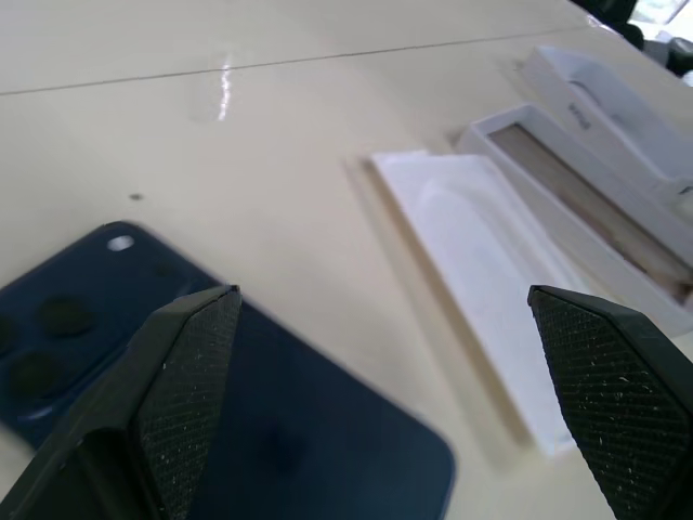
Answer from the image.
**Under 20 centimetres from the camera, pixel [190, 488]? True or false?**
True

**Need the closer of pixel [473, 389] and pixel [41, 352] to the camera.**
Pixel [41, 352]

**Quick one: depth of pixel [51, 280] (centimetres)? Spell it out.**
Fourteen centimetres

